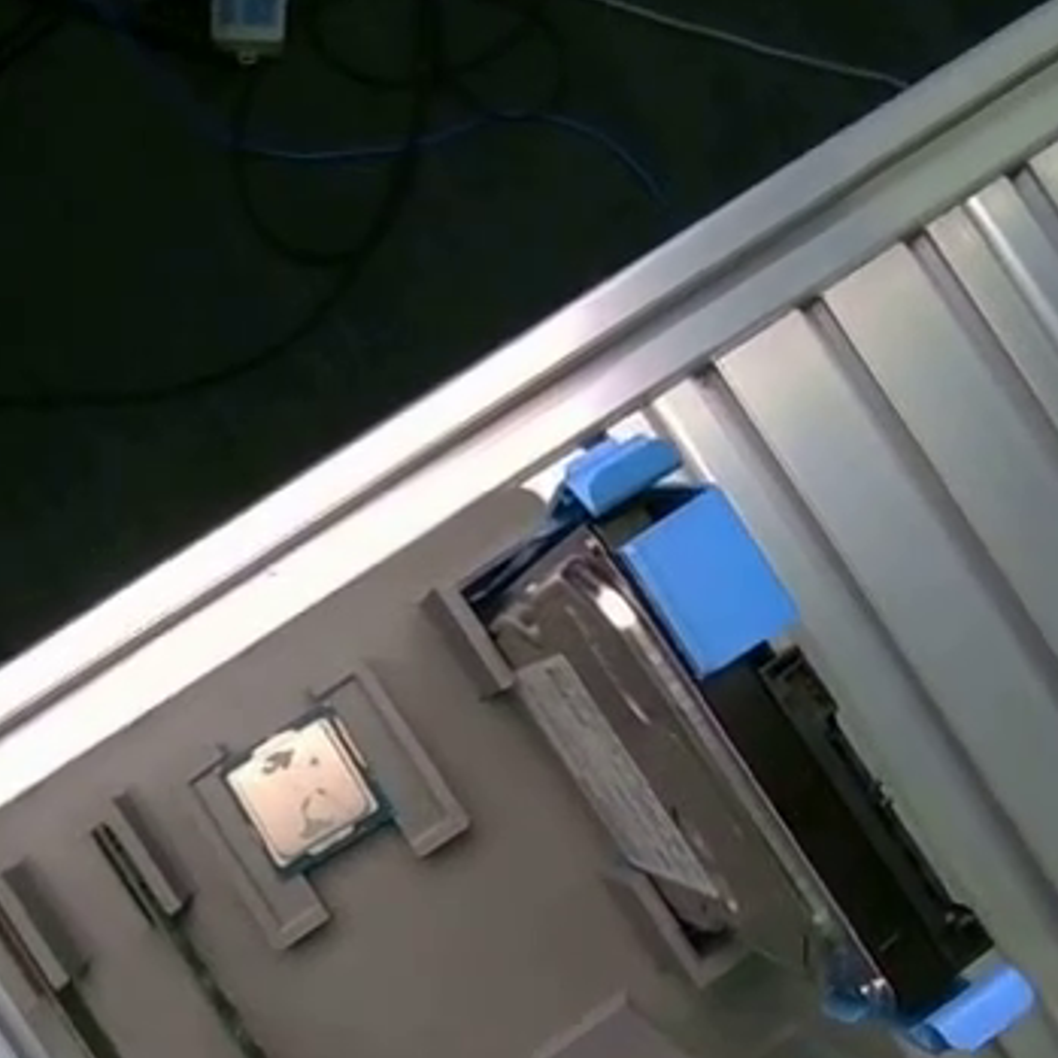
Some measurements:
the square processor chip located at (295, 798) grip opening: 3.6 centimetres
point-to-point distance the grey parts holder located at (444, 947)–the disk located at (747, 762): 15.9 centimetres
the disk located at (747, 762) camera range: 20.1 centimetres
